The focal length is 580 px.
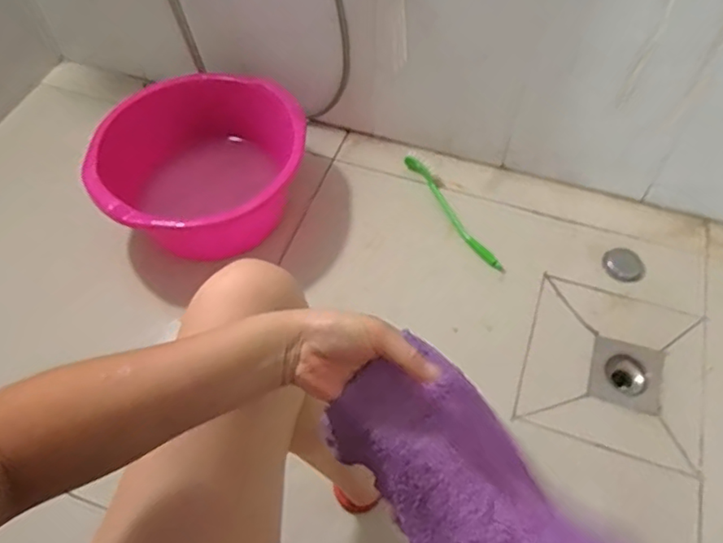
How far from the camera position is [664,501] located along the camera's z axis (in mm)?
957

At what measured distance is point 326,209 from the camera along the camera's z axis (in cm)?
126.9

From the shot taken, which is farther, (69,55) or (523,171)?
(69,55)

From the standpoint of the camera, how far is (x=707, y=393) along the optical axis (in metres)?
1.050

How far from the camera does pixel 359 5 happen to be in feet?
3.617

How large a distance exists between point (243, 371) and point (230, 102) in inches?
35.09

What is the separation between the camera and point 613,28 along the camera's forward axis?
963 mm

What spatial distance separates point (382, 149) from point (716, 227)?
757 mm

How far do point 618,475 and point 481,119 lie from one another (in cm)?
73.8

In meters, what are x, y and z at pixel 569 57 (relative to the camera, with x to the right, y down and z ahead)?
(0.381, -0.392, 1.042)

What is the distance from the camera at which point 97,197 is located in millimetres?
1006

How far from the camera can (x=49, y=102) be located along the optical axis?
59.69 inches

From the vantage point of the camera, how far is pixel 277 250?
3.969 ft

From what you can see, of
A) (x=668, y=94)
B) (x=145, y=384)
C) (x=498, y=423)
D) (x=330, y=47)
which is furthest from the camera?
(x=330, y=47)

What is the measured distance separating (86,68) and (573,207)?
4.246 ft

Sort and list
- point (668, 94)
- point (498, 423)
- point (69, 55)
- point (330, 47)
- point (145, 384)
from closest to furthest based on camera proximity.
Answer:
point (145, 384), point (498, 423), point (668, 94), point (330, 47), point (69, 55)

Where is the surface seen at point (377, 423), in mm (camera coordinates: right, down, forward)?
(13, 120, 462)

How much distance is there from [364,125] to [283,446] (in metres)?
0.890

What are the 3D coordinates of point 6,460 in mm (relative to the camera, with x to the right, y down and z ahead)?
(-229, 122, 382)

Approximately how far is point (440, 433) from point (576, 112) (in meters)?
0.887

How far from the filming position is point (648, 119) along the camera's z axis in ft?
3.600

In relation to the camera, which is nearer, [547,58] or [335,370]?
[335,370]
